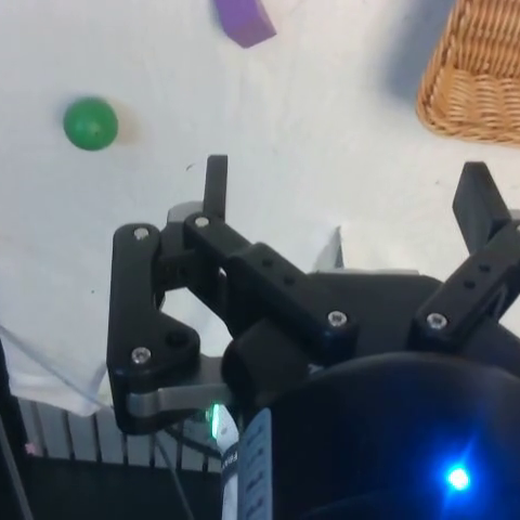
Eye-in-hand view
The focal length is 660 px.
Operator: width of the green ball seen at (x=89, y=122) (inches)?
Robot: 1.7in
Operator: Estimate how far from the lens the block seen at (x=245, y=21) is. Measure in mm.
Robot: 472mm
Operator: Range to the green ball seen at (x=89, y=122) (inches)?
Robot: 21.1in
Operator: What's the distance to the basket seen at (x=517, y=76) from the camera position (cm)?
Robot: 51.5cm
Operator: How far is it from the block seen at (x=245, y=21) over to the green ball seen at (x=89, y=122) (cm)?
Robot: 15.3cm
